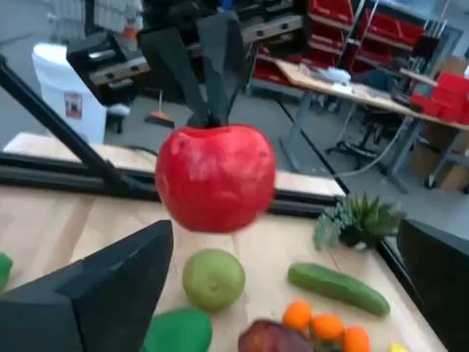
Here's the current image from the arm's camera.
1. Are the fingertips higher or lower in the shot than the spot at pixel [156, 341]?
The fingertips are higher in the shot.
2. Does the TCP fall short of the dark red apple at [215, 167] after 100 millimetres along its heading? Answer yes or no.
no
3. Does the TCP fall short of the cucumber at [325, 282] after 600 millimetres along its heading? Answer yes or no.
no
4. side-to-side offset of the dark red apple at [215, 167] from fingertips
I'd say 32 millimetres left.
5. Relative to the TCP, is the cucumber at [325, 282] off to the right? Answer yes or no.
yes
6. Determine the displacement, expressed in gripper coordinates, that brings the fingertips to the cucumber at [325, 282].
It's 96 millimetres right, 258 millimetres down and 292 millimetres forward in the gripper's frame.
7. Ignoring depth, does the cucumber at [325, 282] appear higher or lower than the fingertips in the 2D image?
The cucumber at [325, 282] is lower in the 2D image.
